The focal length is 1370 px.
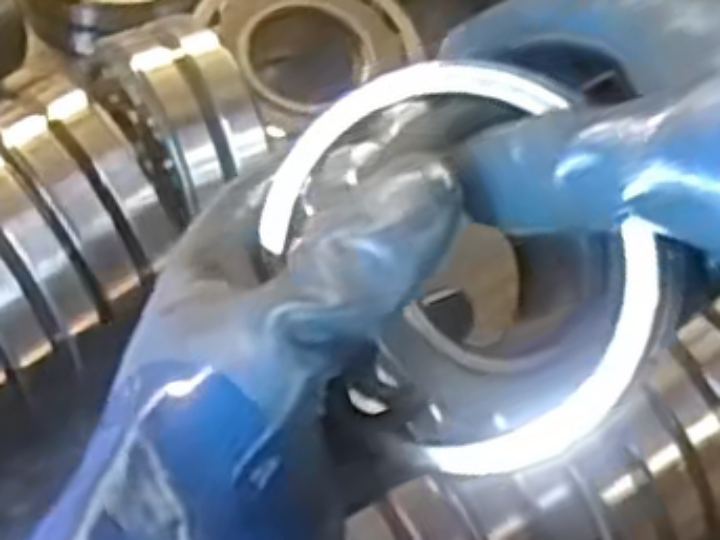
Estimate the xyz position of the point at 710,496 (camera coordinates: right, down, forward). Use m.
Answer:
(0.128, 0.083, 0.524)

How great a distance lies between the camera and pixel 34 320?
520 millimetres

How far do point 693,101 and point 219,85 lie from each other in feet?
0.853

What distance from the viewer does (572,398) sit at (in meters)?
0.384

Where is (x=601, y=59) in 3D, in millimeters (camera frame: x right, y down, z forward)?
(70, -61, 405)

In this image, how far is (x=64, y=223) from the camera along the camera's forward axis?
20.73 inches

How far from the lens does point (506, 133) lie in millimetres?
379

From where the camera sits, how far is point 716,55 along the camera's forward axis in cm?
36.1

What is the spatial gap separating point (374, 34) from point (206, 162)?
16.9cm

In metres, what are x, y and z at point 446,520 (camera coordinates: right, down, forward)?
(0.030, 0.088, 0.491)

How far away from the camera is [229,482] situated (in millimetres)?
329

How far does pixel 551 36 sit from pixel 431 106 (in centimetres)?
4.5

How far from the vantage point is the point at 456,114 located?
39.2 centimetres

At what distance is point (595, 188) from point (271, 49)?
0.360 m

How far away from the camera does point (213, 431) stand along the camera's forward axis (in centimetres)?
33.7

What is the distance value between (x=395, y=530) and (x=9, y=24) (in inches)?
11.82

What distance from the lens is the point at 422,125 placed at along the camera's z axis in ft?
1.287
